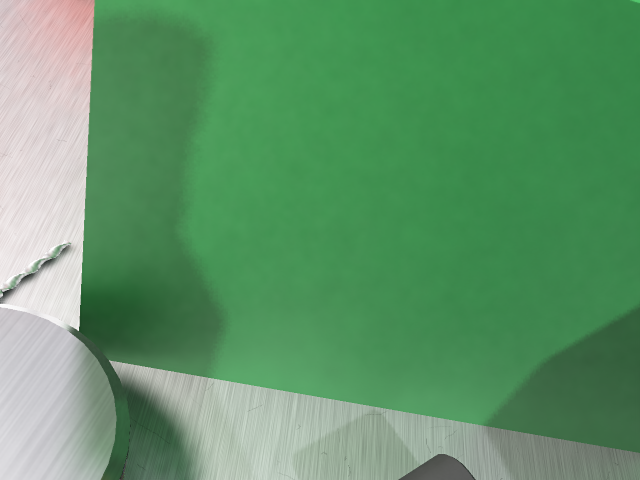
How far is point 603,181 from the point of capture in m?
0.182

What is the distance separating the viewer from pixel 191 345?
24.2 cm

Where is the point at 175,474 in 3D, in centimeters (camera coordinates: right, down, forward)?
(-4.6, 7.5, 23.1)

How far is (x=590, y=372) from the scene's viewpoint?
246mm

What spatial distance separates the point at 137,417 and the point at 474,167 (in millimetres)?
140

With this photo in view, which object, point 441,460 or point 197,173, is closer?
point 197,173

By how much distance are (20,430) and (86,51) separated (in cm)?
22.4

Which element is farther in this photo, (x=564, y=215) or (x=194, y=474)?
(x=194, y=474)

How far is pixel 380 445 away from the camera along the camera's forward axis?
0.846 ft

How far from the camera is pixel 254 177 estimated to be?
18.5cm

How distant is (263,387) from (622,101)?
157mm

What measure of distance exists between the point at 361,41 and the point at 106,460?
127 mm

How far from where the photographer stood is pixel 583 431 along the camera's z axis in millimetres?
276

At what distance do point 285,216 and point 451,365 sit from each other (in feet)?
0.292

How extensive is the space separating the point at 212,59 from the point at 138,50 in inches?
0.64

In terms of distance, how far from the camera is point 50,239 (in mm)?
278

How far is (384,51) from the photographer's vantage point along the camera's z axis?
0.157 metres

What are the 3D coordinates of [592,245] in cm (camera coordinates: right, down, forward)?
(7.6, 0.2, 19.9)

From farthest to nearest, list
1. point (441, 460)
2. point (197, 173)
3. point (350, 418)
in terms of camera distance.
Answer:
point (350, 418) > point (441, 460) > point (197, 173)

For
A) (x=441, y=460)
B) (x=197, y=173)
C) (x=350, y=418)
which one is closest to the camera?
(x=197, y=173)

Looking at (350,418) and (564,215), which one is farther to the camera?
(350,418)

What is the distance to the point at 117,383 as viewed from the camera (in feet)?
0.692

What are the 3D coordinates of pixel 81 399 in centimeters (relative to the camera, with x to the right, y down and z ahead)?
(-6.7, 4.5, 20.2)
